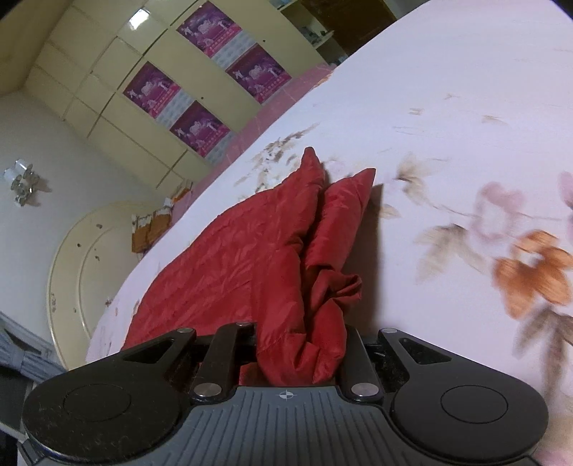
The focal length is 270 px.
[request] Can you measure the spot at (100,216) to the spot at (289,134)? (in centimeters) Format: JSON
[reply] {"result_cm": 181.7}
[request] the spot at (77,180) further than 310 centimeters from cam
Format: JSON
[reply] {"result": false}
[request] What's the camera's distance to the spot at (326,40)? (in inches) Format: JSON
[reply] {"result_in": 83.0}
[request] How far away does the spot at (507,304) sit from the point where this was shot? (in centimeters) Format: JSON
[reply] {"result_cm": 11.6}
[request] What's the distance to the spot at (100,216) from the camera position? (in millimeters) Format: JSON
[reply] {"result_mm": 1633}
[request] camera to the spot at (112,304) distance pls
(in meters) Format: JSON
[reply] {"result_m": 0.818}
